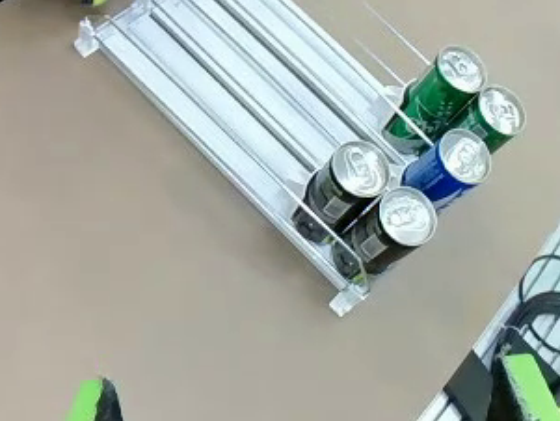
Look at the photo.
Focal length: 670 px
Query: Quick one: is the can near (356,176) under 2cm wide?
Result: no
